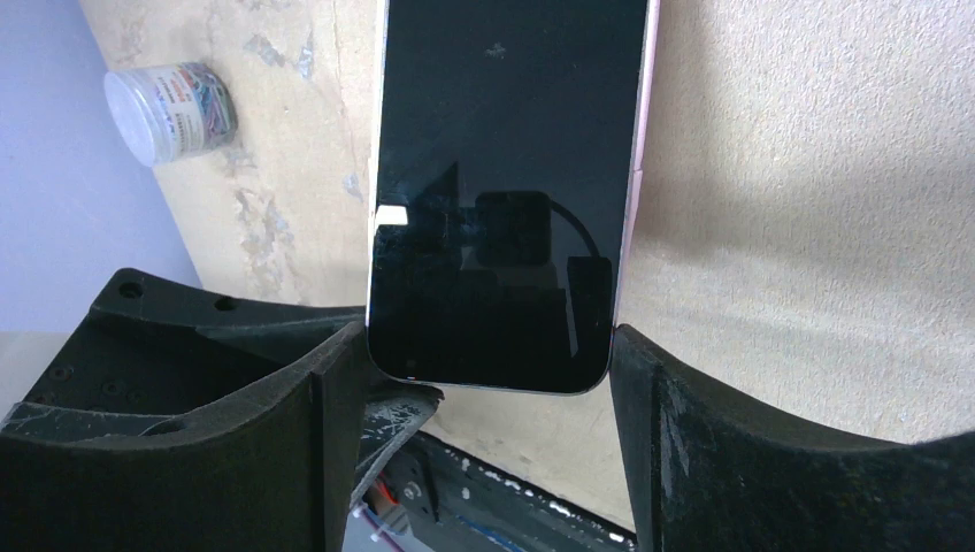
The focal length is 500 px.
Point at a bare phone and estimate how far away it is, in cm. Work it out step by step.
Position in the image: (516, 79)
Edges: (374, 184), (636, 198)
Apparent size = √((636 - 374)² + (198 - 184)²) = 262 px
Real size ≈ 7.2 cm
Distance from the camera = focal length · real size / apparent size = 500 · 7.2 / 262 = 13.7 cm
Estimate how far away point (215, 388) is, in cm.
18.8
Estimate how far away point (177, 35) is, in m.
0.34
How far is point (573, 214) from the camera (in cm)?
13.6
